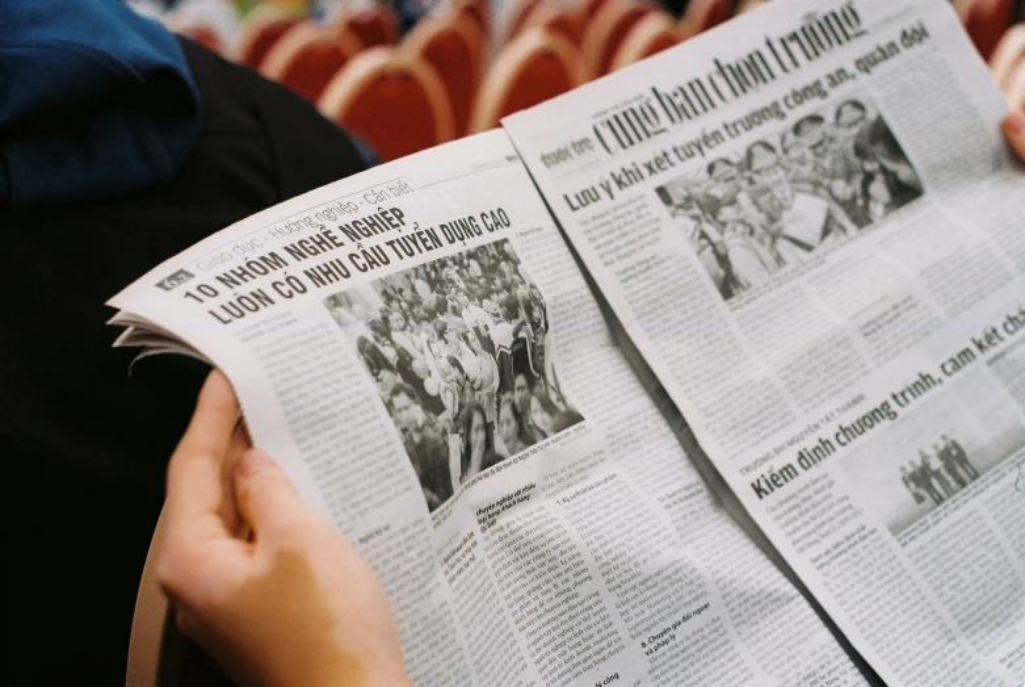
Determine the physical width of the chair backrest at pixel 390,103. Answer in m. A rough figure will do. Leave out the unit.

0.4

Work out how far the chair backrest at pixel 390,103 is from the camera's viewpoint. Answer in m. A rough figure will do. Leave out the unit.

3.2

